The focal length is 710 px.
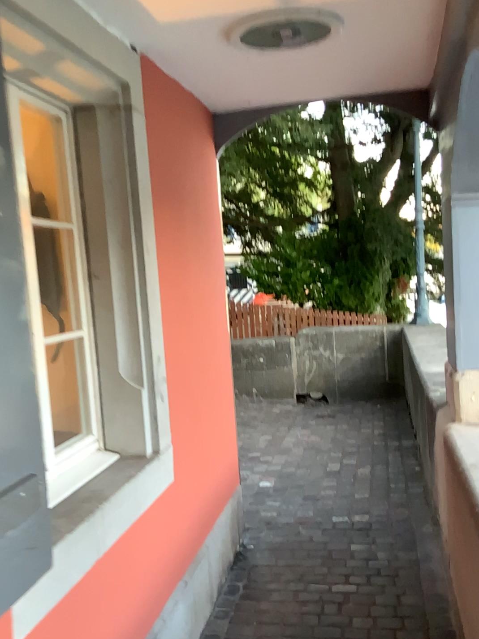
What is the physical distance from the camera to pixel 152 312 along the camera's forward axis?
2.43 m

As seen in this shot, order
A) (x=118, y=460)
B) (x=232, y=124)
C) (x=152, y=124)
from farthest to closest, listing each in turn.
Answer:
1. (x=232, y=124)
2. (x=152, y=124)
3. (x=118, y=460)

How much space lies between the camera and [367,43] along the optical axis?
8.90 feet

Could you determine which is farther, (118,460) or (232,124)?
(232,124)

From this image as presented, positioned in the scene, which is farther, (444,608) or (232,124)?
(232,124)

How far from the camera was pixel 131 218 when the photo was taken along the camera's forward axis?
2421 mm

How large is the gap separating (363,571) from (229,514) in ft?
2.63

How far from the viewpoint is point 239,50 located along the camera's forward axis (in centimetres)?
266

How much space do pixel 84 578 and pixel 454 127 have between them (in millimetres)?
2155

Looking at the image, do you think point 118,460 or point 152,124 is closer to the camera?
point 118,460

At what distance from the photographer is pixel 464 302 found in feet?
10.3

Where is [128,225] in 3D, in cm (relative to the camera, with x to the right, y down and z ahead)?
(-38, -32, 241)

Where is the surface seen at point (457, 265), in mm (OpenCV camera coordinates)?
(963, -237, 3178)

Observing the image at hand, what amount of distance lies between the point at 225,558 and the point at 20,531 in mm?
2083

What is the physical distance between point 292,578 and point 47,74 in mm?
2264

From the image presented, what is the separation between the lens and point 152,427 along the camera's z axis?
2.40 m

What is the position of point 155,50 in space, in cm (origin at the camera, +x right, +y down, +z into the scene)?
(-30, -96, 258)

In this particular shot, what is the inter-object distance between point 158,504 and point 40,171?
124cm

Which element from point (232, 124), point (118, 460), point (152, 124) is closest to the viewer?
point (118, 460)

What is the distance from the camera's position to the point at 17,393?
4.70 feet

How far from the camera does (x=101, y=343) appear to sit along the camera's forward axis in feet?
7.85

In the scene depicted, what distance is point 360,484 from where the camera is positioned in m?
4.42

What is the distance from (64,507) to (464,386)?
78.8 inches
